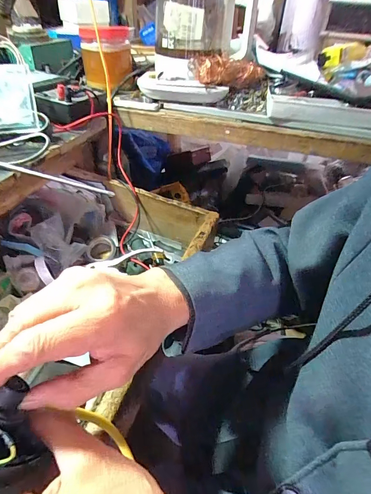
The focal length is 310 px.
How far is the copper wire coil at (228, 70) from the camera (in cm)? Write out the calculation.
Edge pixels: (191, 68), (265, 74)
Actual size ~ 13.5 cm
Size in pixels = sqrt((265 - 191)**2 + (74 - 68)**2) = 74 px
Depth = focal length * actual size / size in pixels = 310 * 13.5 / 74 = 56.6 cm
